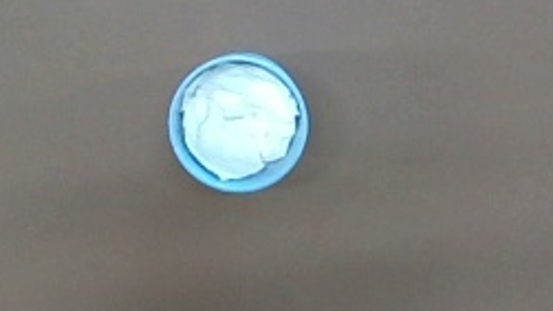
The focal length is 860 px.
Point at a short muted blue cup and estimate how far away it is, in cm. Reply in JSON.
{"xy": [274, 173], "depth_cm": 50.0}
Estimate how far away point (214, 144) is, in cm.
51.0
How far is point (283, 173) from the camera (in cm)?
49.3
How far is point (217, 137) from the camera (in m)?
0.511
